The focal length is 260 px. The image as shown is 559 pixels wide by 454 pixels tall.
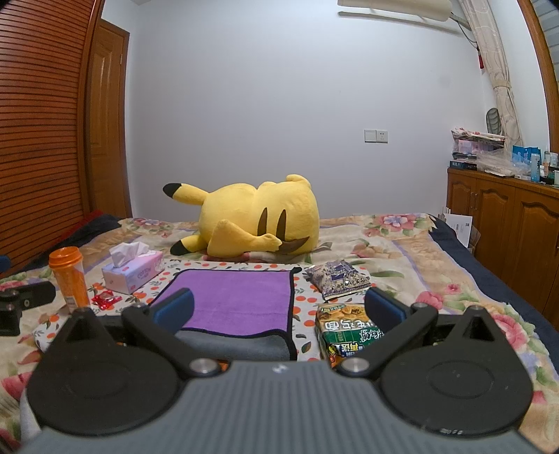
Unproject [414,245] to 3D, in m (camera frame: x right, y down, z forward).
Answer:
(0.467, 0.057, 0.813)

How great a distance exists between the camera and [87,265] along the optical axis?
643mm

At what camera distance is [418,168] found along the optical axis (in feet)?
5.485

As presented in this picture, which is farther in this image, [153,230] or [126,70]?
[126,70]

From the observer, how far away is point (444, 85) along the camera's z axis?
1.456 meters

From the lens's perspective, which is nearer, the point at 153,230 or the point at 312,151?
the point at 153,230

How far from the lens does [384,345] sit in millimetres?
63

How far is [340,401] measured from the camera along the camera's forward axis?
4.3cm

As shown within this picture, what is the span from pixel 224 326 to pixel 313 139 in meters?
1.550

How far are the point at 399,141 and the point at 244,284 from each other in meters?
1.604

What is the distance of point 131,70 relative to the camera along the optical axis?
1663 mm

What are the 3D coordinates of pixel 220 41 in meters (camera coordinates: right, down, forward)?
(-0.452, -1.429, 1.559)

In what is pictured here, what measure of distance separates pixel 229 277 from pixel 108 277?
0.304 metres

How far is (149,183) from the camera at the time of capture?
191.9 centimetres

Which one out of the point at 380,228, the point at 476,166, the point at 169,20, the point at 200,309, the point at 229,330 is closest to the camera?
the point at 229,330

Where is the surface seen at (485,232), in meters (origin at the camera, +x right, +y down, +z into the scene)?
(1.226, 0.019, 1.183)

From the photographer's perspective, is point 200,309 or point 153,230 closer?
point 200,309

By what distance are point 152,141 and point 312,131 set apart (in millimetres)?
1261

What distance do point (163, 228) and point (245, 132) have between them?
3.266ft

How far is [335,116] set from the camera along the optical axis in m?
1.653

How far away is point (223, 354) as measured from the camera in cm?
33.8

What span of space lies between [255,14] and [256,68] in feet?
1.657

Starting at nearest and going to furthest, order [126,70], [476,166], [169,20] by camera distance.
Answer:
[476,166]
[169,20]
[126,70]
